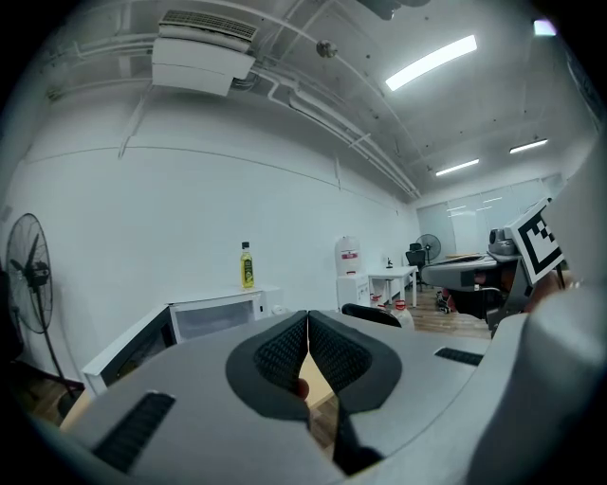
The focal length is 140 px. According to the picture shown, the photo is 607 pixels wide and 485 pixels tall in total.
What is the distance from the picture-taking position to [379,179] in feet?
10.594

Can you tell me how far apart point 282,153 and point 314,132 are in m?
0.963

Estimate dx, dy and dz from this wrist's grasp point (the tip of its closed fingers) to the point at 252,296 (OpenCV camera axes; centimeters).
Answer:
(-20.6, 15.9, 39.7)

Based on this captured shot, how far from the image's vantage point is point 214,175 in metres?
1.076

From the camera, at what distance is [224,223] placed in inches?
42.91

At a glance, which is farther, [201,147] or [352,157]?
[352,157]

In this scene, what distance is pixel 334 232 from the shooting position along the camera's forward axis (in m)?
1.860

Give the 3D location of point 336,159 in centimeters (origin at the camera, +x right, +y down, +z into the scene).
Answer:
(52.9, -138.6, 219.9)

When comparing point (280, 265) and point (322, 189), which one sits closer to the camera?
point (280, 265)

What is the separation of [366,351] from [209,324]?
2.688 ft

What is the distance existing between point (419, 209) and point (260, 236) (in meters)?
5.381

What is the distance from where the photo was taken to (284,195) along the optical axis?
1.482m

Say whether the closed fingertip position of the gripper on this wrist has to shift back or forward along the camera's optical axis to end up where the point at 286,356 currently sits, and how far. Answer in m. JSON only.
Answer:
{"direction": "back", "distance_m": 0.035}

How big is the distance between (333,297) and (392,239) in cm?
225.4

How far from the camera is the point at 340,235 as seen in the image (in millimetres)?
1914

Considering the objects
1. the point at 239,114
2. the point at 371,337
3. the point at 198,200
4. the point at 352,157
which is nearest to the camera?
the point at 371,337

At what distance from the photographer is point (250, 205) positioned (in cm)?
124.9

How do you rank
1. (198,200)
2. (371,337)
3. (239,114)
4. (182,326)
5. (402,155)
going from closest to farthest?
(371,337) → (182,326) → (198,200) → (239,114) → (402,155)

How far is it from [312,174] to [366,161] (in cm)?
204.4

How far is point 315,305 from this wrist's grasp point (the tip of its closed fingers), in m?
1.545

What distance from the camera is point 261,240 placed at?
126.2 centimetres

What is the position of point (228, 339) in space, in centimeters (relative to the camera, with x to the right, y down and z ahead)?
(-4.2, 5.4, 6.3)

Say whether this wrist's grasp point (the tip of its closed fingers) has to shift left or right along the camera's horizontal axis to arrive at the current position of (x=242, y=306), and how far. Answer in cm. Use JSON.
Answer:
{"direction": "left", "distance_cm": 30.8}

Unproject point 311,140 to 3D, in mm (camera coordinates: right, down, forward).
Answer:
(102, -1547, 1927)

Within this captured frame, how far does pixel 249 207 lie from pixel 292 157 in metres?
0.923

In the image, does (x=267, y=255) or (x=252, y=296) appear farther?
(x=267, y=255)

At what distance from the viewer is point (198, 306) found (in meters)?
0.380
